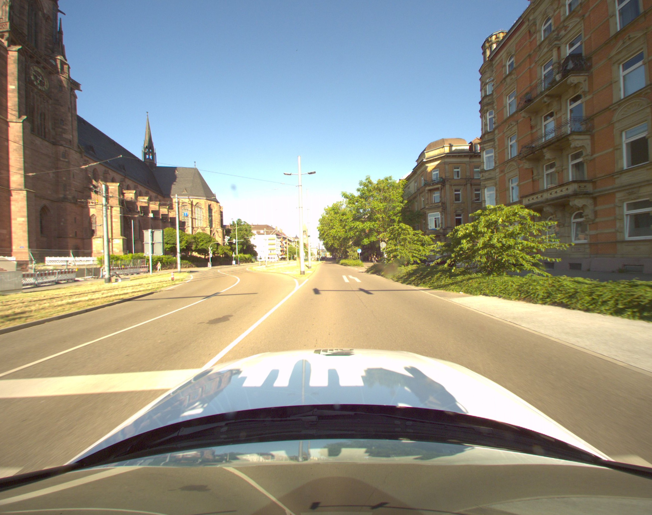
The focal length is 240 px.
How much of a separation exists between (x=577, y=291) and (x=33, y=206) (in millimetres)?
54964

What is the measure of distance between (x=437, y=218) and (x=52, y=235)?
5984cm

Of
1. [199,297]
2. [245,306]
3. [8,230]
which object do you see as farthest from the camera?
[8,230]

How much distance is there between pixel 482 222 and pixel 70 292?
2313 centimetres

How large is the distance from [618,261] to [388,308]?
14.8 metres

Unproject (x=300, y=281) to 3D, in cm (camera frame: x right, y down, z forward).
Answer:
(-194, 160, 1559)

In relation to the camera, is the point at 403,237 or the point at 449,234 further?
the point at 403,237

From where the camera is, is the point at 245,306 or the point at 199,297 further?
the point at 199,297

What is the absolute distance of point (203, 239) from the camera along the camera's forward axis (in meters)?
56.6

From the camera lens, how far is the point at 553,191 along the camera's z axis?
15901 millimetres

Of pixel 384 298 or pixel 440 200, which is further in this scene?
pixel 440 200

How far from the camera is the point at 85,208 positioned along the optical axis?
42.4 meters

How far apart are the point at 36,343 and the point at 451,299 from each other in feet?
36.3

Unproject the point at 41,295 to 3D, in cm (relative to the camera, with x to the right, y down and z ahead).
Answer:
(-1687, 229, 1425)

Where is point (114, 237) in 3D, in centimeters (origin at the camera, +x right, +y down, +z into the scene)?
(-3866, -338, 4362)

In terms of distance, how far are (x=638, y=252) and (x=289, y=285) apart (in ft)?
59.0

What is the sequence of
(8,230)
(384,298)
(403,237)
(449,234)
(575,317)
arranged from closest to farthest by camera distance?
(575,317)
(384,298)
(449,234)
(403,237)
(8,230)

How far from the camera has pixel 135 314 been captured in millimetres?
7685

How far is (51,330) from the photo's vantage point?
6.23m

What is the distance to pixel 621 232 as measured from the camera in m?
13.1

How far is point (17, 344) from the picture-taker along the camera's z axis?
519 cm

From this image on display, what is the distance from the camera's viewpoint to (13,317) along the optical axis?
828 cm

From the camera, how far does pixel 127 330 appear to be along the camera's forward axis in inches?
230
